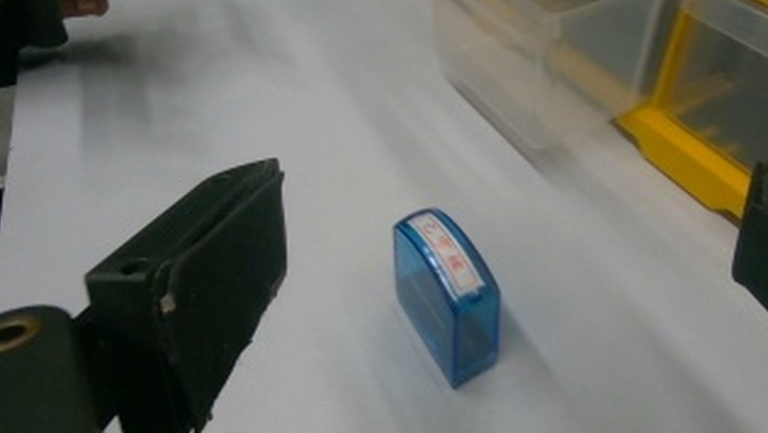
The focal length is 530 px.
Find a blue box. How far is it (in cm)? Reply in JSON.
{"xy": [448, 290], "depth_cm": 18.1}
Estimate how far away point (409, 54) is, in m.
0.398
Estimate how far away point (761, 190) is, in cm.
8.6
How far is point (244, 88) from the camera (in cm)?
36.2
